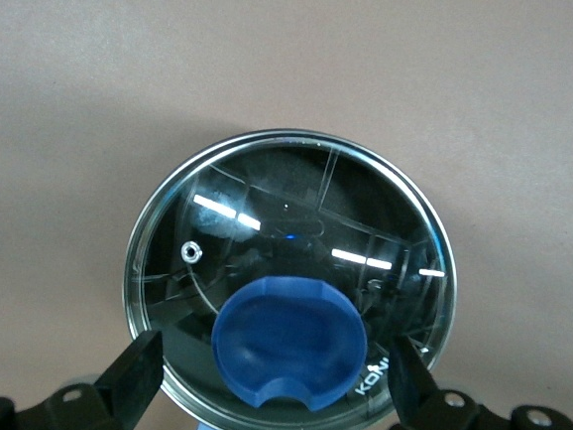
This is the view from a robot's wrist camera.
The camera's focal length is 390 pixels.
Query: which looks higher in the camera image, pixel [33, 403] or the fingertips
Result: The fingertips.
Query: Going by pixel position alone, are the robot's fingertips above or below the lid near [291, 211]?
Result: Below.
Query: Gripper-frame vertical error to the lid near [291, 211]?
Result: Up by 58mm.
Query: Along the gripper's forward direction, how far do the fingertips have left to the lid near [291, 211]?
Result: 46mm.
